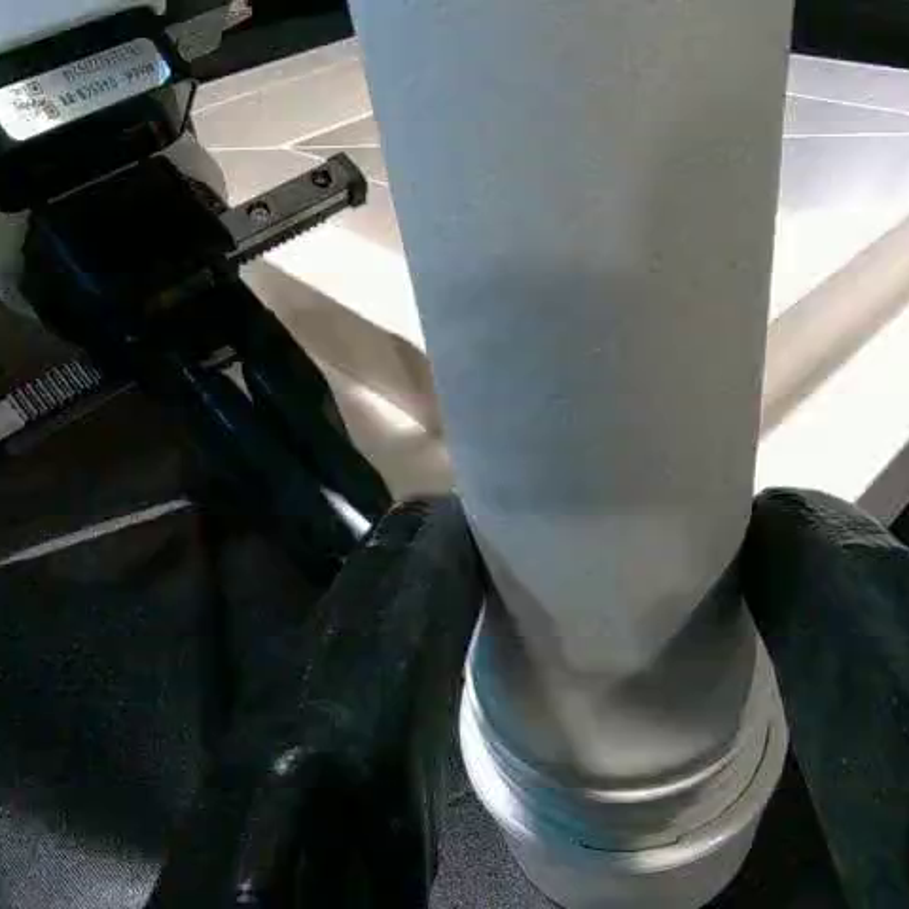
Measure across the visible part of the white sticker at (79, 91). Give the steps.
Real size ≈ 1.2 cm
Edge pixels: (70, 65), (88, 115)
Size in the image = √((88 − 70)² + (115 − 65)²) = 53 px
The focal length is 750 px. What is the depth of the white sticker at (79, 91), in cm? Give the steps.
Depth = focal length × real size / size in the image = 750 × 1.2 / 53 = 17.0 cm
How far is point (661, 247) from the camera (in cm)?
7.2
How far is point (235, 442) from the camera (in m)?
0.206
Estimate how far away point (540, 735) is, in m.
0.111
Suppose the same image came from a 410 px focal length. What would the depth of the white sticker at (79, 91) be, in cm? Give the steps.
Depth = focal length × real size / size in the image = 410 × 1.2 / 53 = 9.3 cm
